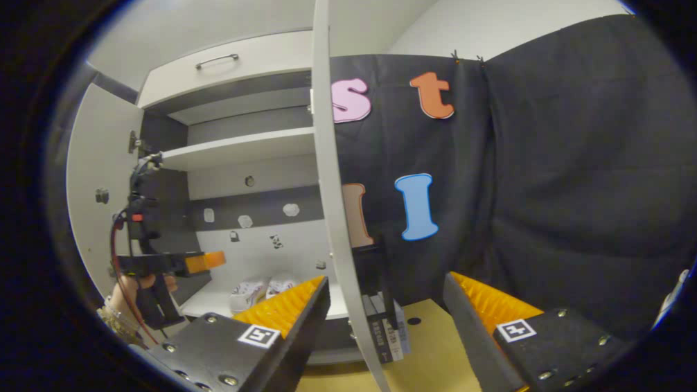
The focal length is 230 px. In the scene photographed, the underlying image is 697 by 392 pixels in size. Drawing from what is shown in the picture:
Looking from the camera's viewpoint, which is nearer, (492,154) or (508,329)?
(508,329)

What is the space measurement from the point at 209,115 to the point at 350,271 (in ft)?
2.207

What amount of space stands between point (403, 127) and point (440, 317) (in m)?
0.934

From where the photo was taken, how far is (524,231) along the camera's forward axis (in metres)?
0.682

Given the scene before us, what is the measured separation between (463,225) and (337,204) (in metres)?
0.866

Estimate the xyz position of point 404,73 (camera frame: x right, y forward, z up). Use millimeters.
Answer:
(231, 835, 625)

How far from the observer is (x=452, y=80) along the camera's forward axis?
0.821m

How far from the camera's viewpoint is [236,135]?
625 mm

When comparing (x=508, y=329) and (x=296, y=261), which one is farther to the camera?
(x=296, y=261)

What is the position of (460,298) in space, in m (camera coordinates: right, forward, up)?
(0.062, 0.104, -0.069)

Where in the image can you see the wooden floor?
[423, 361]

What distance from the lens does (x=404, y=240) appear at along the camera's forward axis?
2.934 feet

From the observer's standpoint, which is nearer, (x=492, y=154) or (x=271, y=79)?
(x=271, y=79)

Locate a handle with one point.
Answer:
(217,60)

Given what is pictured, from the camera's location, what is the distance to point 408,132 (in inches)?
33.25

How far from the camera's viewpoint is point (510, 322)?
2.40 inches

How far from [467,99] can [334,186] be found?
961mm

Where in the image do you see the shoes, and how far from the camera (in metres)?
[260, 291], 0.565 metres

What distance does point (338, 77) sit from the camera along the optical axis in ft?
2.769

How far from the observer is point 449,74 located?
820mm
